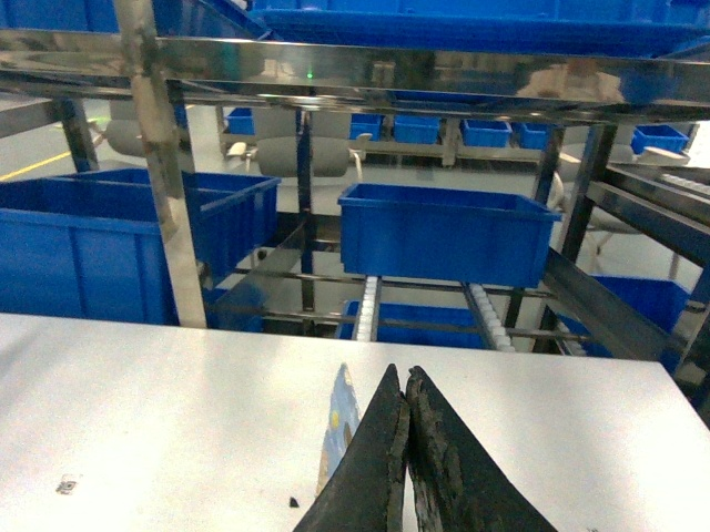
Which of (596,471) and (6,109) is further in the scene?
(6,109)

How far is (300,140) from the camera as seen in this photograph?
1.116 meters

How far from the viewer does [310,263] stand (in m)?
1.244

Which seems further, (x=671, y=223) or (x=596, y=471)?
(x=671, y=223)

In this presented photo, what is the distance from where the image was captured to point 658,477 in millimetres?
429

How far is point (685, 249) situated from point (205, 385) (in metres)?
0.775

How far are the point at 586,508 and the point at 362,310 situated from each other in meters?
0.490

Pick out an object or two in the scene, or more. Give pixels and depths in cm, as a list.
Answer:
- bag [338,426]: 31.0 cm

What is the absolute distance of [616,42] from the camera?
16.04 inches

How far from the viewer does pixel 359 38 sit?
1.400ft

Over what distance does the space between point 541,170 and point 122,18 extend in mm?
974

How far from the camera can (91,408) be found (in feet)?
1.573

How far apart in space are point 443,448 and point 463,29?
1.389 feet

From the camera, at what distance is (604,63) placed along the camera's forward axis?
0.398m

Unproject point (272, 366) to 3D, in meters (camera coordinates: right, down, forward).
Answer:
(-0.112, 0.110, 0.543)

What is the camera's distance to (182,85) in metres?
0.477

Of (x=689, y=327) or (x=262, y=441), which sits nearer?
(x=262, y=441)

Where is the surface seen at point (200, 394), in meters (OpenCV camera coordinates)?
(-0.185, 0.134, 0.501)
